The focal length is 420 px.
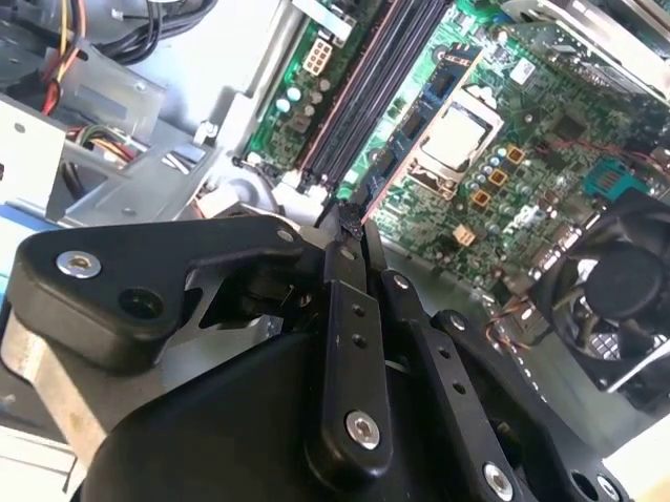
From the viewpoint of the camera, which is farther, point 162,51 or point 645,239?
point 162,51

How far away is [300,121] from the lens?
0.269 metres

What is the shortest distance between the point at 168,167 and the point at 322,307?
17.4 centimetres

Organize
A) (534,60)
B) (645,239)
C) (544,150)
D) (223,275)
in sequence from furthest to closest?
(544,150) > (534,60) > (645,239) > (223,275)

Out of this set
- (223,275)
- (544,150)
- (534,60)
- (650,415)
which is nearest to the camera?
(223,275)

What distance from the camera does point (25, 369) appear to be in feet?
0.225

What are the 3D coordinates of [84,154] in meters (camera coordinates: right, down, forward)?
(-0.118, -0.045, 0.193)

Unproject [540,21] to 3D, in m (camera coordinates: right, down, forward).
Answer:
(0.103, -0.115, 0.206)

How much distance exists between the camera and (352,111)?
0.268 meters

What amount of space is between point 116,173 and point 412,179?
0.189 m

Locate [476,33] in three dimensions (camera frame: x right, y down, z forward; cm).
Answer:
(8.7, -13.5, 25.5)

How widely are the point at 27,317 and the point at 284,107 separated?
22.5cm

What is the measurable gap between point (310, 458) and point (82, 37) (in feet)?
0.797

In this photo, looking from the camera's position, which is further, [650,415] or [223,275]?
[650,415]

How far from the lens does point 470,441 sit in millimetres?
69

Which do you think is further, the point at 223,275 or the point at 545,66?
the point at 545,66

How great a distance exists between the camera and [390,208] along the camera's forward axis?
310 millimetres

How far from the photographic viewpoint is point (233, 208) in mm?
302

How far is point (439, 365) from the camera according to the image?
0.085 metres

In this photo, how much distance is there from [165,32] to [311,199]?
14.2 cm

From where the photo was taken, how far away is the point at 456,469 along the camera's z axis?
0.065m

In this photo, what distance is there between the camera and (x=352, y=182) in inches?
11.77

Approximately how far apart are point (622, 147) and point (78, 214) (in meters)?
0.338
